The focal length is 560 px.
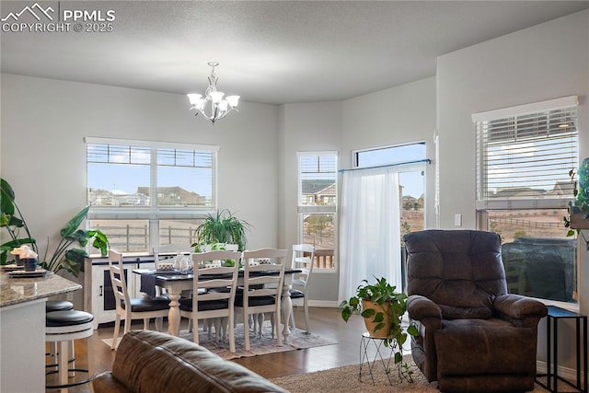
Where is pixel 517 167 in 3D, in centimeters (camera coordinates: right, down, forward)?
(200, -26, 505)

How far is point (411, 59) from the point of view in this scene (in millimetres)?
5988

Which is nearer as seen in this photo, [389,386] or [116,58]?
[389,386]

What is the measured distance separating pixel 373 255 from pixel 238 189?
2.15m

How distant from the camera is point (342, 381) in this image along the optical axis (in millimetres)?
4340

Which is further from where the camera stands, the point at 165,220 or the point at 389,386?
the point at 165,220

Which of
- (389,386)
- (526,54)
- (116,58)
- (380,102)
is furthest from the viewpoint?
(380,102)

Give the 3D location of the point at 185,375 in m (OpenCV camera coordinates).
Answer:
(-0.25, 0.40, 1.27)

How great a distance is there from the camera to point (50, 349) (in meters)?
5.20

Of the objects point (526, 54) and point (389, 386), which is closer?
point (389, 386)

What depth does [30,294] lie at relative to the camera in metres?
3.09

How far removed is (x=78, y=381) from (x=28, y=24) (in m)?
3.02

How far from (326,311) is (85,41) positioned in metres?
4.49

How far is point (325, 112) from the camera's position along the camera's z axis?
8172mm

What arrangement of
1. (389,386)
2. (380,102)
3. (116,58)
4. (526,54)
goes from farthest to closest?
(380,102), (116,58), (526,54), (389,386)

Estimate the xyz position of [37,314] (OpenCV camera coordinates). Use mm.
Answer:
(-1454, 666, 3176)

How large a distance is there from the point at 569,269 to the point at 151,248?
16.3ft

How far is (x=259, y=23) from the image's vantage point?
4.83 m

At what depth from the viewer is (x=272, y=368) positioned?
482cm

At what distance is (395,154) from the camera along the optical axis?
740cm

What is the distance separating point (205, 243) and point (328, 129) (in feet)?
7.92

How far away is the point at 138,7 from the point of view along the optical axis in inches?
175

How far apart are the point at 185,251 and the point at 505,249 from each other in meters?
3.72
